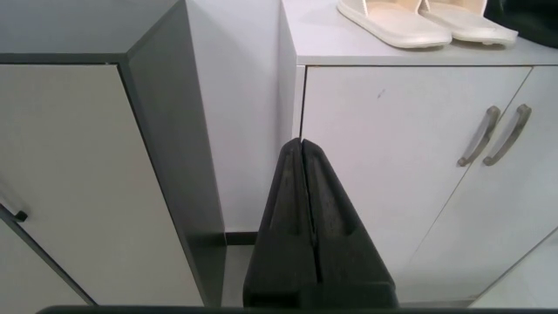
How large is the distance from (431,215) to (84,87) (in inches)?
16.07

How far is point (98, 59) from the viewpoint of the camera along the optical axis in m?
0.220

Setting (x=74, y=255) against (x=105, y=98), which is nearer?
(x=105, y=98)

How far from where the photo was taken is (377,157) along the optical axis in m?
0.293

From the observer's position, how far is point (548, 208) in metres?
0.376

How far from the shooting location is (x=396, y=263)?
0.469m

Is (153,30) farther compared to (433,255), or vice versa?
(433,255)

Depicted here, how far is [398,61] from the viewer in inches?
8.84

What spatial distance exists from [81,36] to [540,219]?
1.934ft

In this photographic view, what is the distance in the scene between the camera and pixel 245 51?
0.421m

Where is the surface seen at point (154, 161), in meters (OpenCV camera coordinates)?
(-0.123, 0.001, 0.287)

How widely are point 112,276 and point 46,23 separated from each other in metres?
0.362

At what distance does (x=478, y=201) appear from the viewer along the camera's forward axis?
0.357m

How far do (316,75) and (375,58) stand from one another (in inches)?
1.85

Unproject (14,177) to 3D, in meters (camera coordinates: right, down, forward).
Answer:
(-0.274, 0.017, 0.297)

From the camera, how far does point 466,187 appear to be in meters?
0.336

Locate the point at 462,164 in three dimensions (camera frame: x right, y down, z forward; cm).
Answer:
(19.7, 0.4, 30.1)

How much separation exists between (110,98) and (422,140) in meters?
0.288

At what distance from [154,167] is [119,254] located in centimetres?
19.3

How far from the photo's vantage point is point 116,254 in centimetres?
40.4

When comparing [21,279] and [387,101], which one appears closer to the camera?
[387,101]
